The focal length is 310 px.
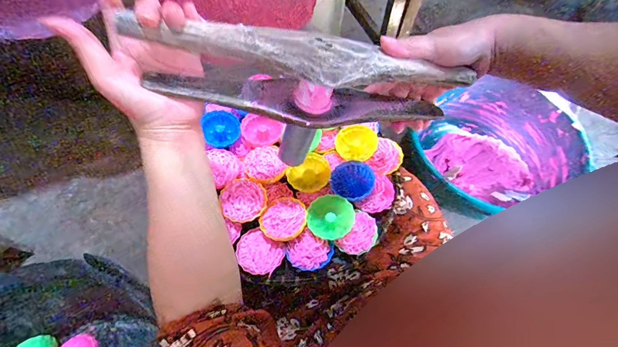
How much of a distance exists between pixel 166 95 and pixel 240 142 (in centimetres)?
21.3

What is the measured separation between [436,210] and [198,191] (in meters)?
0.487

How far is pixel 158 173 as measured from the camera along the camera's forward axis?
0.283 m

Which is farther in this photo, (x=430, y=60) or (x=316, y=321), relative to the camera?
(x=316, y=321)

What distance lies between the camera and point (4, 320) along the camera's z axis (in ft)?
1.547

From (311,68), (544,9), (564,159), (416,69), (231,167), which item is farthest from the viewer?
(544,9)

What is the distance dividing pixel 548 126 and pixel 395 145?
64.5 centimetres

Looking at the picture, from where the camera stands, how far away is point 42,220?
839 millimetres

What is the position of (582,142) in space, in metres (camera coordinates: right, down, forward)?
(0.661, -0.075, 0.762)

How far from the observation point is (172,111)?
0.920 ft

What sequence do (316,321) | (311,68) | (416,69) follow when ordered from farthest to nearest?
(316,321), (416,69), (311,68)

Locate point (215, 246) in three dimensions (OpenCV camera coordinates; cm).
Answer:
(-8.8, 6.9, 29.7)

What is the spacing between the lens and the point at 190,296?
10.62 inches

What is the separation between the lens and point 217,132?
480 millimetres

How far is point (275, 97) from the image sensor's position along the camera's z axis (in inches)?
11.96

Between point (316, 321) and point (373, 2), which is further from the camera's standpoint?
point (373, 2)

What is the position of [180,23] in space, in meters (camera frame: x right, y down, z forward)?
(-0.100, -0.117, 0.245)

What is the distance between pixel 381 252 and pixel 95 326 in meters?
0.507

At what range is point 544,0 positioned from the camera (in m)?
1.232

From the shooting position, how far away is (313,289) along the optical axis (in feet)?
1.882

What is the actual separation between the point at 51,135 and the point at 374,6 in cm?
122.6

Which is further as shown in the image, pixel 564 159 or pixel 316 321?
pixel 564 159

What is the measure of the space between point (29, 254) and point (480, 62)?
1058mm
